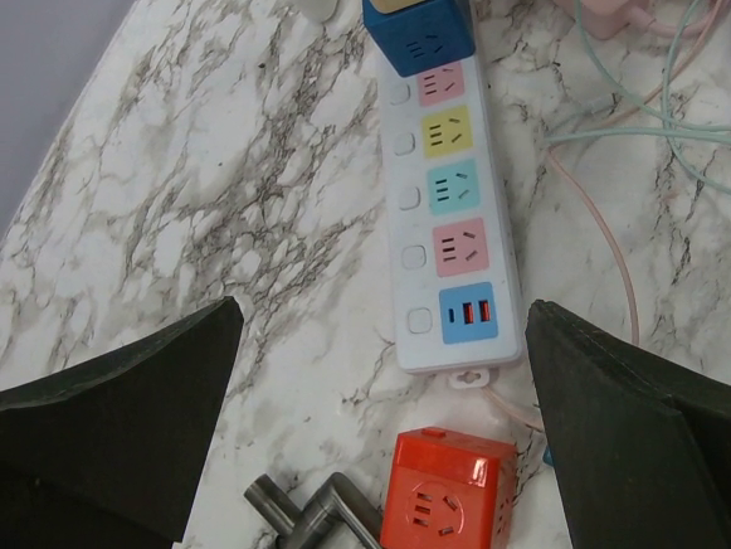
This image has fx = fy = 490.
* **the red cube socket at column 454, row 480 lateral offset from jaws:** right: 3.2cm
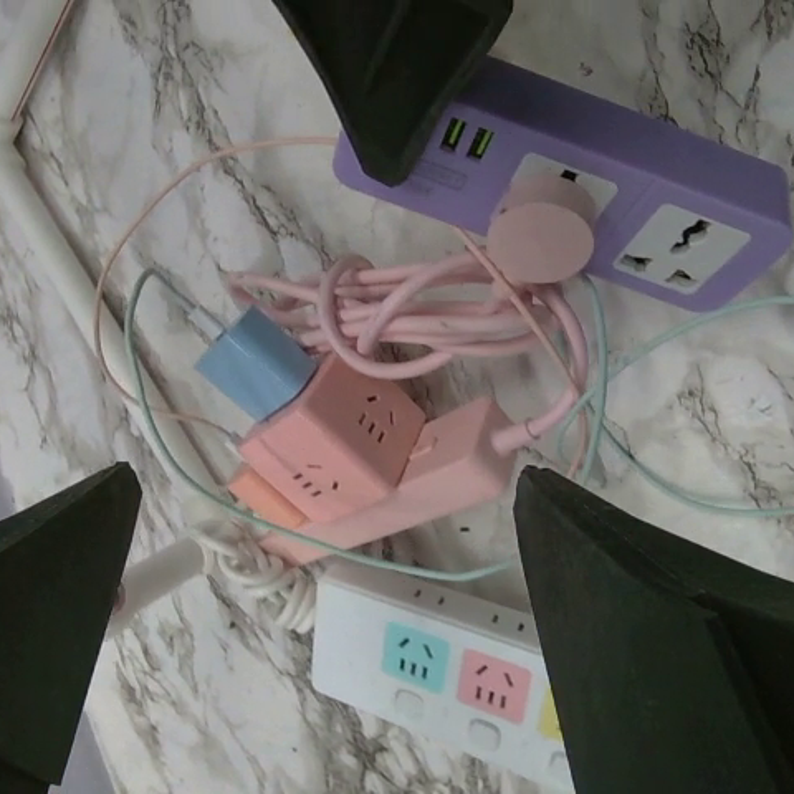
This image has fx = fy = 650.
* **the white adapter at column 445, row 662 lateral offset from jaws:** right: 5.2cm
